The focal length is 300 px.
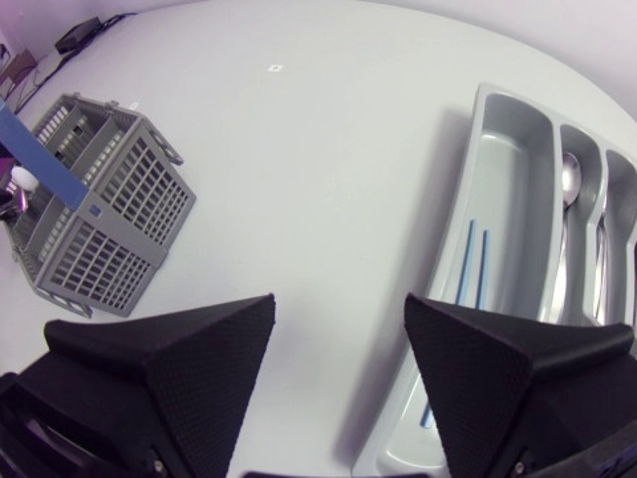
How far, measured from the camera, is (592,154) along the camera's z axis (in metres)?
0.203

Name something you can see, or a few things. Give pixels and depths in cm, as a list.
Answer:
- organizer (514, 120): 24.3 cm
- basket (98, 199): 16.5 cm

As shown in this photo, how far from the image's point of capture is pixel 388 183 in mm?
268

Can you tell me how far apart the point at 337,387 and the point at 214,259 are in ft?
0.489

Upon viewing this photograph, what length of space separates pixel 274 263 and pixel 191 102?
262mm

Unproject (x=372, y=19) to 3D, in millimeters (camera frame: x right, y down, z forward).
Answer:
(82, -363, 397)

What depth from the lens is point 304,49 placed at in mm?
371

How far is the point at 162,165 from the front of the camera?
0.706 ft

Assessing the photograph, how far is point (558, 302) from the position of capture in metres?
0.199

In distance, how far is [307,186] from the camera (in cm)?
27.6

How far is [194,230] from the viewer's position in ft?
0.892

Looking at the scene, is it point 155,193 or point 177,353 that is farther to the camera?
point 155,193

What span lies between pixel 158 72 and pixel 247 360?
0.512 meters

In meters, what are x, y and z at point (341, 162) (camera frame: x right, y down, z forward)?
(0.022, -0.073, 0.283)

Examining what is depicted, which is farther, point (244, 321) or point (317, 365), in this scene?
point (317, 365)

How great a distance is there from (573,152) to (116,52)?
0.882 m

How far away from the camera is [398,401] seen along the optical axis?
16.2 cm
